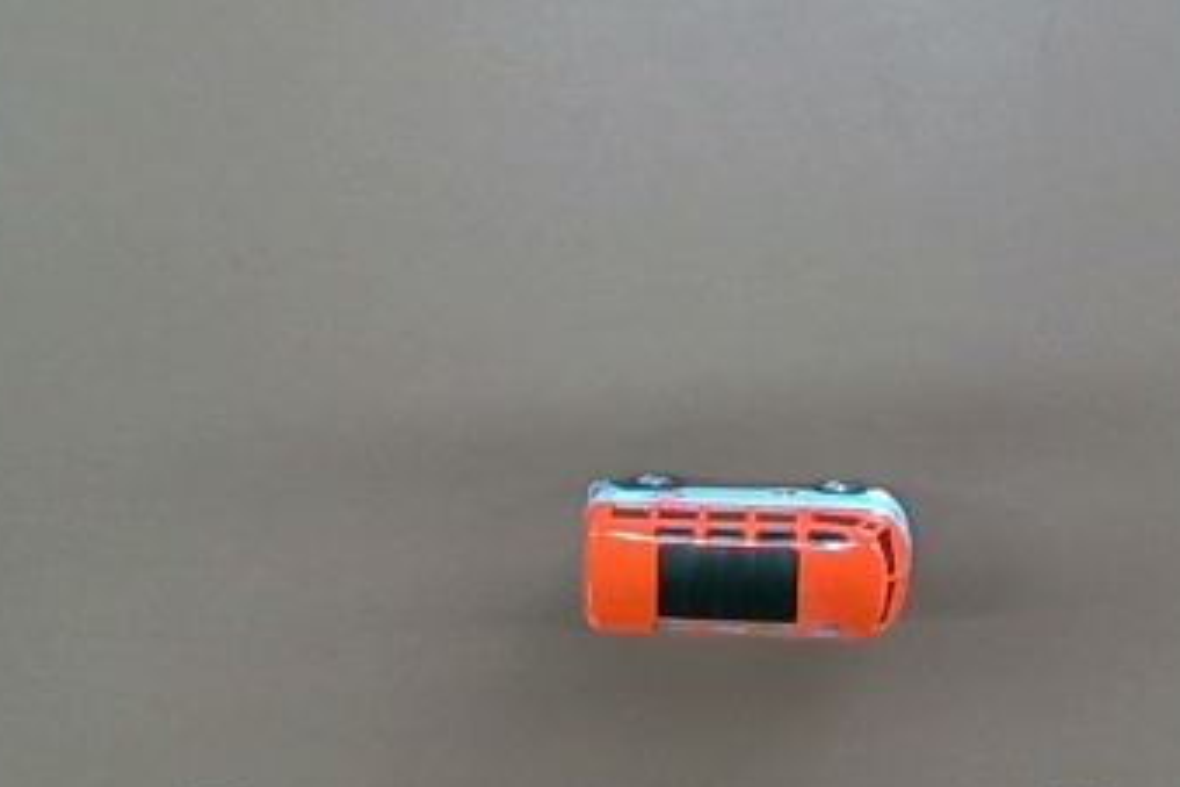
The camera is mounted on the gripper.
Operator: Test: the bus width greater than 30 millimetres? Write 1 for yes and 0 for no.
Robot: 1
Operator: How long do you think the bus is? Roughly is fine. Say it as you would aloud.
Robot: one hundred eighteen millimetres
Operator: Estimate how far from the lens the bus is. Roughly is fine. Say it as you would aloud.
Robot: four hundred eighty-one millimetres
